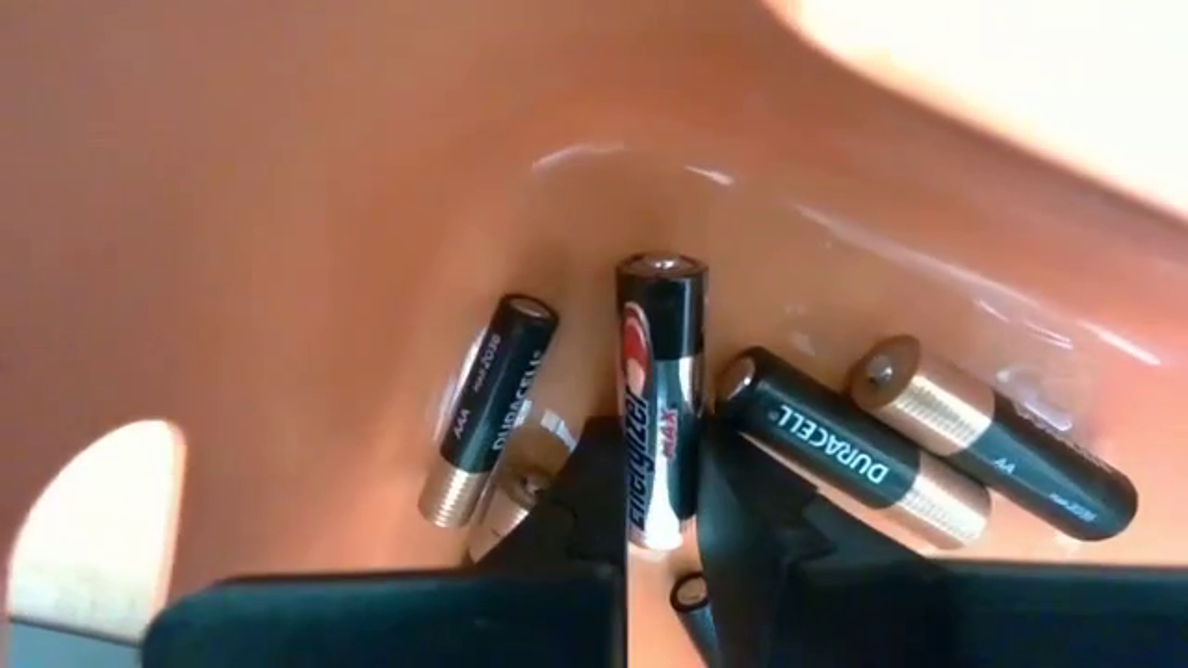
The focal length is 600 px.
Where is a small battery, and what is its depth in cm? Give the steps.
Position in the image: (522, 327)
Edge pixels: (457, 399), (515, 424)
Size in pixels = sqrt((515 - 457)^2 + (424 - 399)^2) = 63 px
Actual size: about 1.0 cm
Distance = focal length * actual size / size in pixels = 600 * 1.0 / 63 = 9.5 cm
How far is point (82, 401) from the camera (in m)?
0.100
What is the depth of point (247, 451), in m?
0.103
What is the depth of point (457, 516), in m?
0.101
